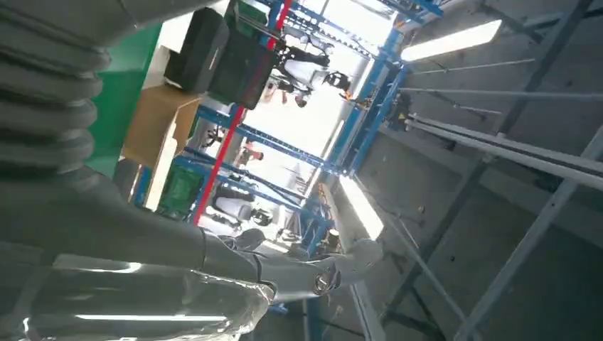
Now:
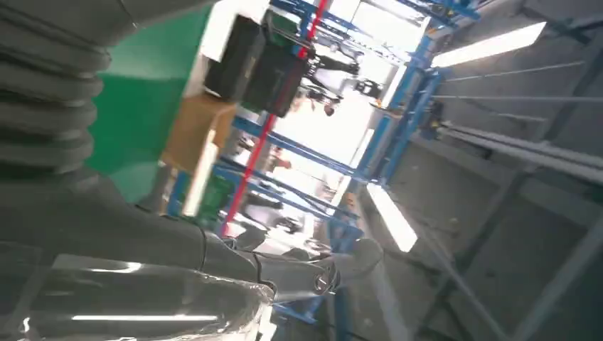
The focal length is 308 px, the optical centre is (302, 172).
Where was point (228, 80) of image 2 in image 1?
[191, 71]
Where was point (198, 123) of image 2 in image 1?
[159, 116]
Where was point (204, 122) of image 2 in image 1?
[165, 115]
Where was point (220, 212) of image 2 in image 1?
[191, 205]
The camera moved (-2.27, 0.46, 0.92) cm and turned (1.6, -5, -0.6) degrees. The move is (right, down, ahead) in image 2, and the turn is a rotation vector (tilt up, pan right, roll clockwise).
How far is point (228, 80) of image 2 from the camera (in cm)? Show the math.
Same point in image 1: (191, 71)
Lens distortion: small
Without the rotation = (191, 71) rotated by (-1.6, 5, 0.6) degrees = (222, 82)
Parallax in x = 222 - 228 = -6 px, too small to triangulate
Estimated depth ≈ 99.5 cm
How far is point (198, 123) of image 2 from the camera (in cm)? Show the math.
Same point in image 1: (159, 116)
Lens distortion: small
Without the rotation = (159, 116) rotated by (-1.6, 5, 0.6) degrees = (192, 125)
Parallax in x = 192 - 198 = -6 px, too small to triangulate
Estimated depth ≈ 90.2 cm
